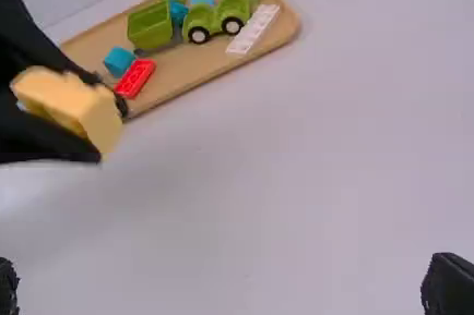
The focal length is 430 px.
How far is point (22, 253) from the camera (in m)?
0.449
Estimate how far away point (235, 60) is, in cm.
53.2
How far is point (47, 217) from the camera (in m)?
0.472
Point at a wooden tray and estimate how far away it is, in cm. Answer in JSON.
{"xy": [188, 65], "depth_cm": 56.5}
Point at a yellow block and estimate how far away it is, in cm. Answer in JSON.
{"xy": [81, 107], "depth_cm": 17.0}
